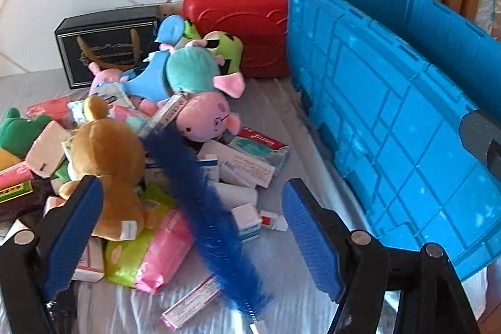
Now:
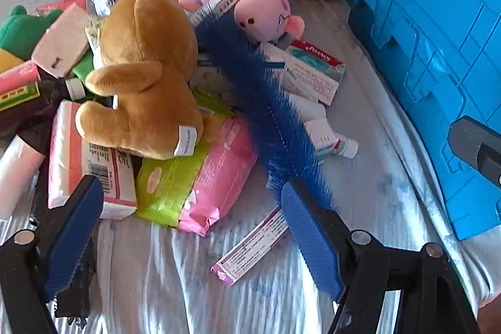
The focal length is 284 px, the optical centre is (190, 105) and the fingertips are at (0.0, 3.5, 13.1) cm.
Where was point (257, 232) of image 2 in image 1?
[195, 292]
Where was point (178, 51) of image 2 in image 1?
[123, 166]
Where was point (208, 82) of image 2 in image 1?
[158, 179]
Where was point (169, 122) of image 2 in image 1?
[115, 219]
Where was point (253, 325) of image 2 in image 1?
out of view
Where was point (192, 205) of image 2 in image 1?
[143, 272]
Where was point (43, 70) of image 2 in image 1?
[33, 172]
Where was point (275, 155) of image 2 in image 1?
[205, 237]
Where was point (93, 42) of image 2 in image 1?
[68, 153]
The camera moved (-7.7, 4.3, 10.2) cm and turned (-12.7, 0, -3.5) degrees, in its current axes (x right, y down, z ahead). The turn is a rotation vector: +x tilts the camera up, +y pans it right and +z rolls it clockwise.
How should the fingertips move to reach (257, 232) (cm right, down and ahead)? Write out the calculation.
Match in image 1: (195, 292)
Lens distortion: too large to triangulate
Depth by eye ≈ 26.5 cm
Right of the camera ≈ 7.0 cm
Down from the camera ≈ 13.0 cm
From the fingertips = (right, down, depth) - fingertips = (7.0, 13.0, 26.5) - (0.0, 3.5, 13.1) = (7.0, 9.5, 13.4) cm
Between the fingers? no
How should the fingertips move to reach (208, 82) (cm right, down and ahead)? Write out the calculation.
Match in image 1: (158, 179)
Lens distortion: small
Corrected for the turn = (158, 179) rotated by (12.7, 0, 3.5) degrees = (157, 112)
Parallax in x = 157 - 208 = -51 px
Pixels from centre = 157 - 190 = -33 px
Depth = (focal length · move right - pixels from centre · move ahead) / parallax = (284 · (-7.7) - (-33) · 10.2) / (-51) = (-2186.8 - (-336.6)) / (-51) = -1850.2 / (-51) = 36.3 cm
Right of the camera = (x - centre x) · depth / focal length = (208 - 190) · 36.3 / 284 = 2.3 cm
Down from the camera = (y - centre y) · depth / focal length = (82 - 105) · 36.3 / 284 = -2.9 cm
From the fingertips = (right, down, depth) - fingertips = (2.3, -2.9, 36.3) - (0.0, 3.5, 13.1) = (2.3, -6.4, 23.2) cm
Between the fingers? no
